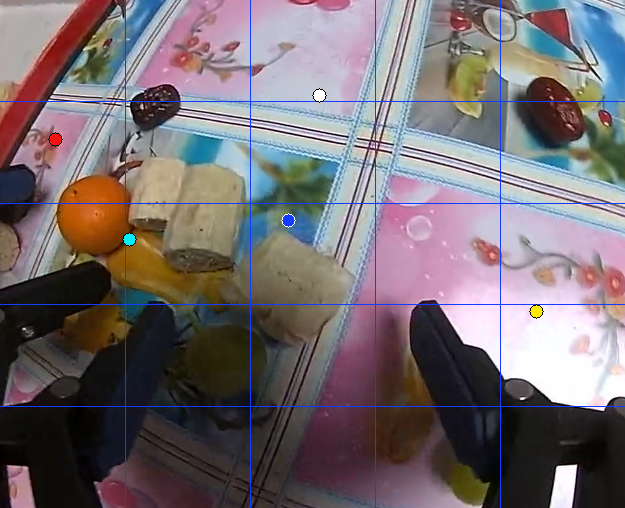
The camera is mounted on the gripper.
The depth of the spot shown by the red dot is 19.7 centimeters.
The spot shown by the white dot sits 17.0 centimeters from the camera.
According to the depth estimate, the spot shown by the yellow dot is 13.0 centimeters from the camera.
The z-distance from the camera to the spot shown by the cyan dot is 16.3 centimeters.
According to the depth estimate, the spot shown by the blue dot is 15.7 centimeters from the camera.
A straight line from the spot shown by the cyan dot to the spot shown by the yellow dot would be 16.7 centimeters long.
